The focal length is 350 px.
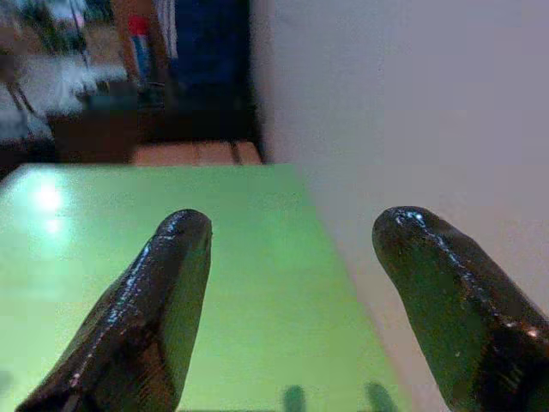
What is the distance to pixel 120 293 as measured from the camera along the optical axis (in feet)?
0.21

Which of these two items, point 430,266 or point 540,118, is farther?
point 540,118

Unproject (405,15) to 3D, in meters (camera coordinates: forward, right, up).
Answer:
(0.240, 0.092, 0.132)

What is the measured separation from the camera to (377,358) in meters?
0.30

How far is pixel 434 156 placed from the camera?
21.8 centimetres

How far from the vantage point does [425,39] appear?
0.721ft

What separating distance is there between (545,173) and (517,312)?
0.12 meters

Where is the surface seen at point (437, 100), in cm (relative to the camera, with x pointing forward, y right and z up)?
(21.2, 10.0, 6.4)

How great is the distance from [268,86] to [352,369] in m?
0.64

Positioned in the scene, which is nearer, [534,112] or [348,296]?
[534,112]

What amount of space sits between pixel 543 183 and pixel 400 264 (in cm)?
10.2

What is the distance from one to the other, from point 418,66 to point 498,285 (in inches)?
8.04

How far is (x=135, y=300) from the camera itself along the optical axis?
6.2 centimetres

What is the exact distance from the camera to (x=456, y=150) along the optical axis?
0.650 feet

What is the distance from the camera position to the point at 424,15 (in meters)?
0.22

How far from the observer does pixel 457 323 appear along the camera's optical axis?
2.68 inches

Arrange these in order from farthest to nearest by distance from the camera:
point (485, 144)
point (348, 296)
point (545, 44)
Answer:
1. point (348, 296)
2. point (485, 144)
3. point (545, 44)

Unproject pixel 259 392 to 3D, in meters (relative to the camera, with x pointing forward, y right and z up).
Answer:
(0.273, -0.013, -0.150)

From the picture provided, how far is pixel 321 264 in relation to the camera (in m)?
0.40

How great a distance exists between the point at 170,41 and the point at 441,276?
3.683 feet

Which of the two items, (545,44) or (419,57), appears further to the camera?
(419,57)

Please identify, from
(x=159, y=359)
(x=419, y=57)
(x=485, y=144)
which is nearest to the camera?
(x=159, y=359)

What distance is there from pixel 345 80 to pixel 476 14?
0.18 metres
